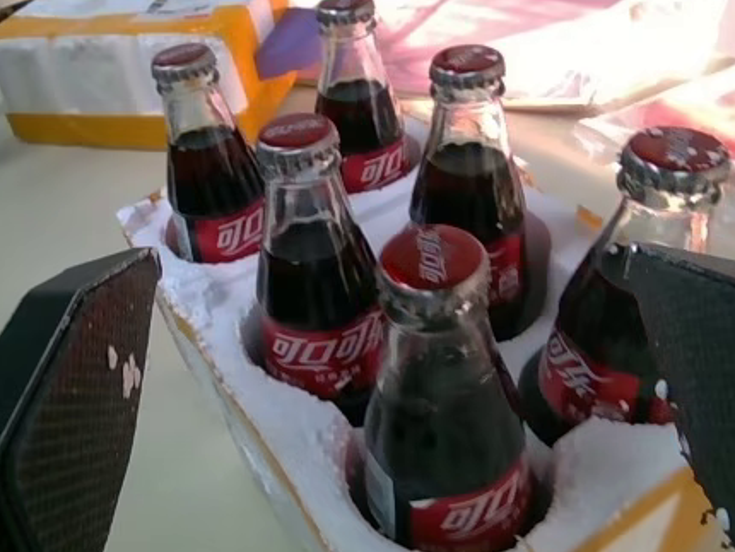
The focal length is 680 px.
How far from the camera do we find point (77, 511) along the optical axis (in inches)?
2.68

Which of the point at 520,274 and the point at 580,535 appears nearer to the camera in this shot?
the point at 580,535

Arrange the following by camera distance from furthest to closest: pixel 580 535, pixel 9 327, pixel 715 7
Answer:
pixel 715 7, pixel 580 535, pixel 9 327

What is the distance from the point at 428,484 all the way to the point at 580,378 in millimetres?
69

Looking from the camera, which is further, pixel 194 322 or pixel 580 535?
pixel 194 322

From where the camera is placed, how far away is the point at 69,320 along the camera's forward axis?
0.068 m

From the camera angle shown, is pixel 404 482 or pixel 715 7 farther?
pixel 715 7

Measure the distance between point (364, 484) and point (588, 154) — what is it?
0.350 metres

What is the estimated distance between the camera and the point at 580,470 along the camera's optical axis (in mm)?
214

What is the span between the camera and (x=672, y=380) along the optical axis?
0.095 meters

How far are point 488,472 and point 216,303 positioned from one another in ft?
0.462

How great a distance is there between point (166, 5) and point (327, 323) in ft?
1.393

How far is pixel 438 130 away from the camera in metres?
0.264

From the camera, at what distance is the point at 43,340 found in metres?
0.065

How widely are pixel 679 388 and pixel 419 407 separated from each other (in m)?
0.101

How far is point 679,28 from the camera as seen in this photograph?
591 millimetres

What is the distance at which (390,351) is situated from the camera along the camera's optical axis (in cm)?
18.6

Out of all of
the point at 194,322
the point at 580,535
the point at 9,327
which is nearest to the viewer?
the point at 9,327

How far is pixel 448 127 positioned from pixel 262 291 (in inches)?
3.73

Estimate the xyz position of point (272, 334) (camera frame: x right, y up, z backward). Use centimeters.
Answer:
(-3.6, -2.2, -25.6)

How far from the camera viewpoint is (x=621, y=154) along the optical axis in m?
0.206

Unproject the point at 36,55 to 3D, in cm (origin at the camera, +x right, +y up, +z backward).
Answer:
(-27.5, 18.4, -52.5)

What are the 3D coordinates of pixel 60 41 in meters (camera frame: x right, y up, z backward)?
(-0.251, 0.192, -0.519)
